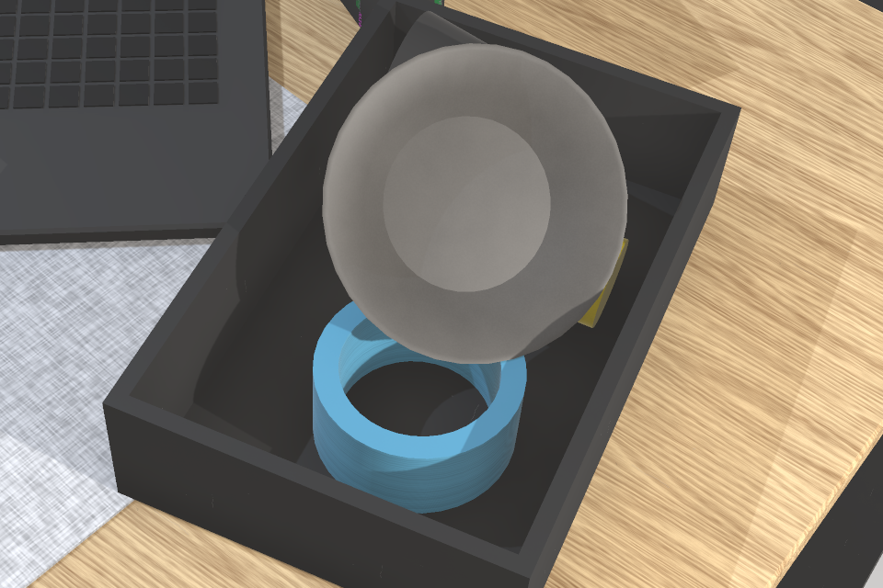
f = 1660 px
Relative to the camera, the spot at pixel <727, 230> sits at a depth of 90.5 centimetres.
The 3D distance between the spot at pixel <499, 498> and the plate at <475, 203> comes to 14.0 centimetres.
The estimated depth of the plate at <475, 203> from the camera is 78.4 centimetres.
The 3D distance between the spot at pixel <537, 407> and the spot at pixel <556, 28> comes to 27.9 centimetres.
